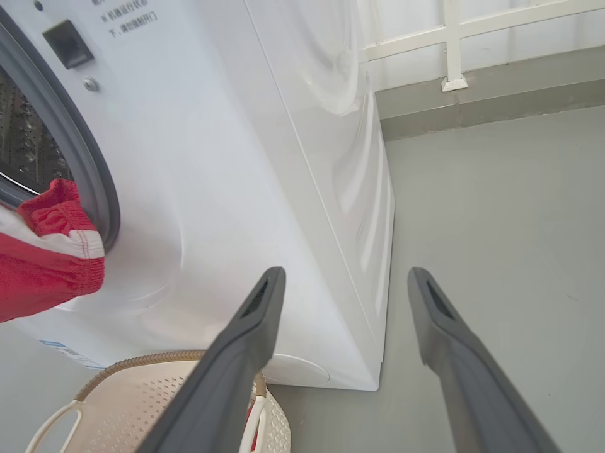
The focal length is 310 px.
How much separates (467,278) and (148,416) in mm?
556

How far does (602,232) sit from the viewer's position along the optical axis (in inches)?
18.27

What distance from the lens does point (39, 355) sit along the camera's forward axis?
0.785 m

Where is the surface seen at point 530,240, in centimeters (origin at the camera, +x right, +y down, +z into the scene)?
(41.1, 2.3, 51.3)

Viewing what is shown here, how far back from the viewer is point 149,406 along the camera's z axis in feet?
1.531

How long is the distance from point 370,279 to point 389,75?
979mm

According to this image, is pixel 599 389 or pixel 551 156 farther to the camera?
pixel 551 156

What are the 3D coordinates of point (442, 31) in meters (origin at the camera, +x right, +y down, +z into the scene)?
(0.427, -0.594, 0.939)

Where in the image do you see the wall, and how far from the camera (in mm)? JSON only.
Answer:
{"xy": [532, 94], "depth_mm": 803}

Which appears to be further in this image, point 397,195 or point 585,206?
point 397,195

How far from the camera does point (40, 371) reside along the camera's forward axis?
73.5 centimetres

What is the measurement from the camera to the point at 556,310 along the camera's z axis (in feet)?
1.303

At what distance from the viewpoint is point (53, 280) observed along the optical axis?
26.4cm

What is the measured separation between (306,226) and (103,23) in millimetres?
157

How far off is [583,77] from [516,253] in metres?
0.631

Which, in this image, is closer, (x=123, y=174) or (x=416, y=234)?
(x=123, y=174)

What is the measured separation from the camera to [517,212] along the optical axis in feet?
1.894

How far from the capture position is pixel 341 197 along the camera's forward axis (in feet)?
1.070
